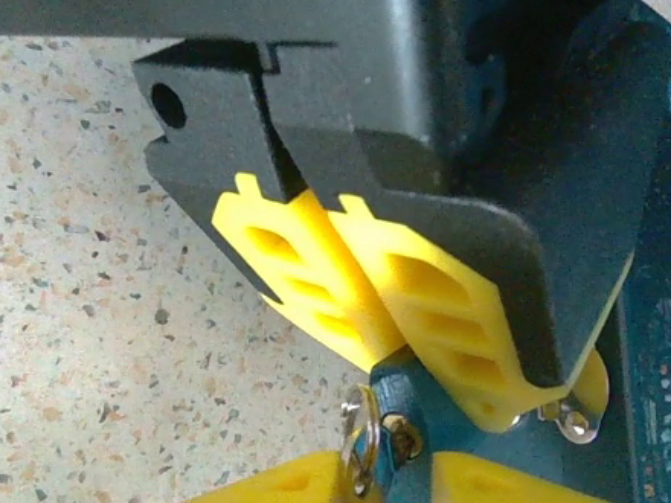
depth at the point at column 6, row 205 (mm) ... 131
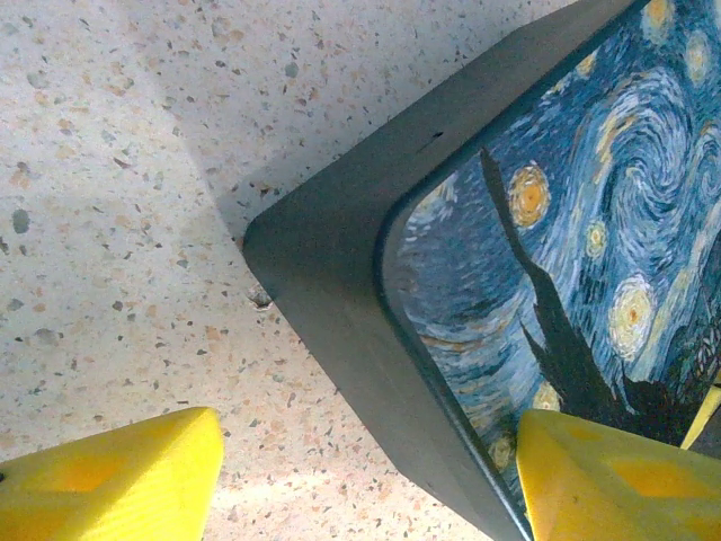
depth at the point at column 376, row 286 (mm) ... 72
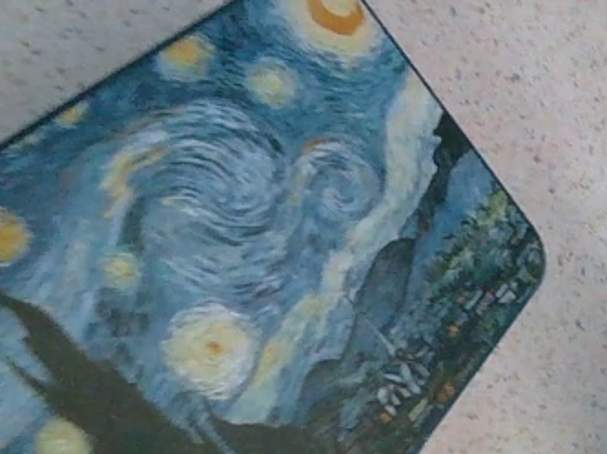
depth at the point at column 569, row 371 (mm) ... 329
